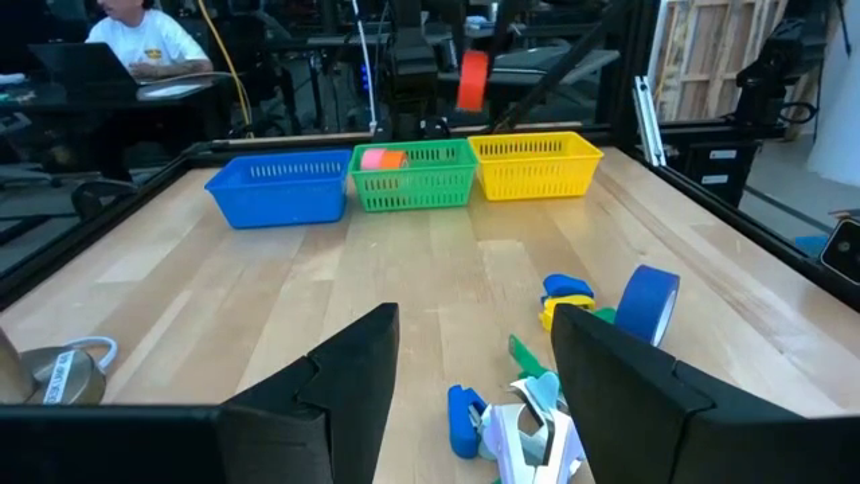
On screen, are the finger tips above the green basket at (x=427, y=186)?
no
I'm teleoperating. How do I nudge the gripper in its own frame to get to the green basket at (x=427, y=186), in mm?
18 millimetres left, 52 millimetres down, 404 millimetres forward
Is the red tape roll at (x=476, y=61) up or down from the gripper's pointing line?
up
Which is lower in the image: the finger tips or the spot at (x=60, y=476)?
the spot at (x=60, y=476)
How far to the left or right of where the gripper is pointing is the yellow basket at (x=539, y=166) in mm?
114 millimetres right
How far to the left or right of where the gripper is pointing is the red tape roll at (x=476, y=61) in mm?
32 millimetres right
